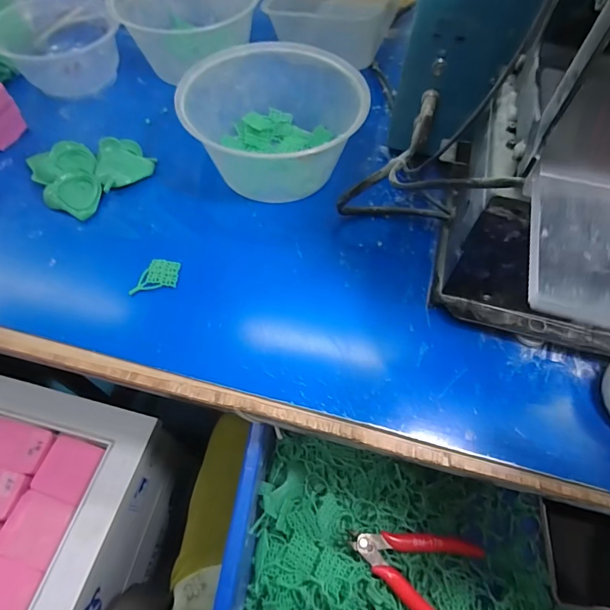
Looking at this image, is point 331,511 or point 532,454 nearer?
point 532,454

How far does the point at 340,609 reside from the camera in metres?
0.33

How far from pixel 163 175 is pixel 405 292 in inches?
10.48

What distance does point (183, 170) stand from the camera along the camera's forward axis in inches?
16.19

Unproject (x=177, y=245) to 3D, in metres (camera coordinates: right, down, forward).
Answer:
(-0.115, -0.054, 0.364)

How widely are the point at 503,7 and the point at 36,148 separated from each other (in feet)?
1.49

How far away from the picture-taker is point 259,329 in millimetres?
321

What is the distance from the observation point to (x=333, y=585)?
1.107 ft

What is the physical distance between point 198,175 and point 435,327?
0.27 meters

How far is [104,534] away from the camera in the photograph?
38.2cm

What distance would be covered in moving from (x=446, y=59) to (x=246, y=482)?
38.3 centimetres

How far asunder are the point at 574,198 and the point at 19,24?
1.941 ft

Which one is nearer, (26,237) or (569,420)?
(569,420)

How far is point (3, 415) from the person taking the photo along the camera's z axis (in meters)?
0.45

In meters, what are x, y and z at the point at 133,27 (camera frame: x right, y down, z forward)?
(-0.192, -0.310, 0.451)

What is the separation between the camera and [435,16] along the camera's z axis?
12.13 inches

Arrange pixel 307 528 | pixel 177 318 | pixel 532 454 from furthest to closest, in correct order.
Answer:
pixel 307 528
pixel 177 318
pixel 532 454

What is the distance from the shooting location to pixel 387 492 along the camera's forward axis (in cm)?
37.3

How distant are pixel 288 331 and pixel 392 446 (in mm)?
114

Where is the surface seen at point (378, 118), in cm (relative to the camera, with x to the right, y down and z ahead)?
(8.3, -21.1, 45.4)

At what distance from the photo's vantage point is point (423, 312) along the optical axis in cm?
33.0

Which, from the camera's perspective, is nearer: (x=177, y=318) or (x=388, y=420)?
(x=388, y=420)

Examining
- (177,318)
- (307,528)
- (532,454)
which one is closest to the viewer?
(532,454)
